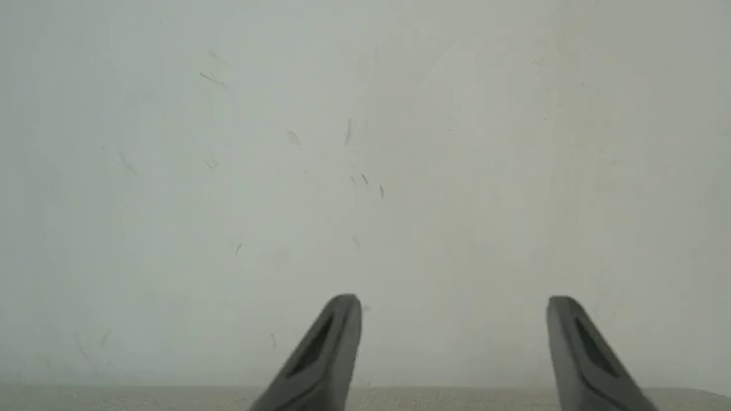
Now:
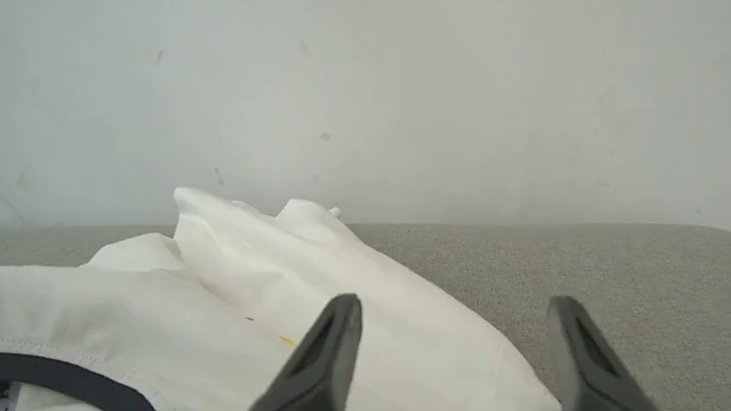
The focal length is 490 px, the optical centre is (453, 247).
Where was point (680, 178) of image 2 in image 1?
[675, 342]
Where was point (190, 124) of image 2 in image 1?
[253, 297]
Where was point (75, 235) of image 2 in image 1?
[153, 399]
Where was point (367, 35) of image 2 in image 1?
[405, 230]
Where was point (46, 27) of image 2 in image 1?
[148, 221]
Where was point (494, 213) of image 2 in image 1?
[510, 374]
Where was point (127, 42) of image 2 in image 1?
[211, 234]
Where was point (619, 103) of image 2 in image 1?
[614, 281]
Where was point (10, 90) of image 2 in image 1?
[108, 268]
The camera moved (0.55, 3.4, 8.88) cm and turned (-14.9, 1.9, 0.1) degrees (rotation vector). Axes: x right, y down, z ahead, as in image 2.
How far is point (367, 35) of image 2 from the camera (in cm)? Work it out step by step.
Match in image 1: (405, 230)
Lens distortion: small
With the camera's turn undone = (405, 230) rotated by (14.9, -1.9, -0.1) degrees = (386, 98)
Shift in y = 98 - 35 = 63 px
Pixels from centre = 98 - 247 = -149 px
Depth = (focal length * move down - pixels from centre * move ahead) / shift = (490 * 3.4 - (-149) * 8.88) / 63 = (1666 - (-1323.12)) / 63 = 2989.12 / 63 = 47.4 cm
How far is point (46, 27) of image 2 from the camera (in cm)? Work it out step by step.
Match in image 1: (148, 221)
Lens distortion: too large to triangulate
Depth ~ 46.1 cm
